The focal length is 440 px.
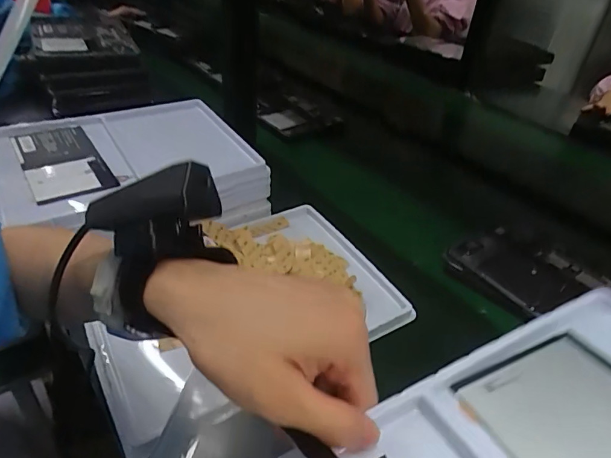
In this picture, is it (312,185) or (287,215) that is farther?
(312,185)

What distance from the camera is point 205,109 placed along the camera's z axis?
75.4cm

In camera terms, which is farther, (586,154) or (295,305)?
(586,154)

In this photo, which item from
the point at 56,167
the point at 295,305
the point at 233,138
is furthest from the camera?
the point at 233,138

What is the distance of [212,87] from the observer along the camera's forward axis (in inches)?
44.26

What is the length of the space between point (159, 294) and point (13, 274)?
172 millimetres

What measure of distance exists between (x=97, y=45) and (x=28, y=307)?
2.308 ft

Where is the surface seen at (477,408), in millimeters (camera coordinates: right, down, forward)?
(90, 94, 227)

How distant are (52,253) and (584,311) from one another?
14.56 inches

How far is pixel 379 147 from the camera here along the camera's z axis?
964 millimetres

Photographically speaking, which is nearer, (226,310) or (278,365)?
(278,365)

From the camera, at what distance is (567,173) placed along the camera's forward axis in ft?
3.288

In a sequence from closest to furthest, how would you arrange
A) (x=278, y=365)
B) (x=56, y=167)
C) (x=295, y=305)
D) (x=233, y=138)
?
1. (x=278, y=365)
2. (x=295, y=305)
3. (x=56, y=167)
4. (x=233, y=138)

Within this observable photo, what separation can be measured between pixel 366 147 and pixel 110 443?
775 millimetres

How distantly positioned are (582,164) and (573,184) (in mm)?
47

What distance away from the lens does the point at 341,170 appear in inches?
30.77

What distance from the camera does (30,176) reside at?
1.857 feet

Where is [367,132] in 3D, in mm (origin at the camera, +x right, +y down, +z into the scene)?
(137, -211, 964)

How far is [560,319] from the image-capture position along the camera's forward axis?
270 millimetres

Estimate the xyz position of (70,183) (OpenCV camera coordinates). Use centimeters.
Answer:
(-29.7, -5.8, 56.7)

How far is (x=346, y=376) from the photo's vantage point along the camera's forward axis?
0.205m

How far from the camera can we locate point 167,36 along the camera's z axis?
133.4 centimetres

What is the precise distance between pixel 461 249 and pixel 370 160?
426mm
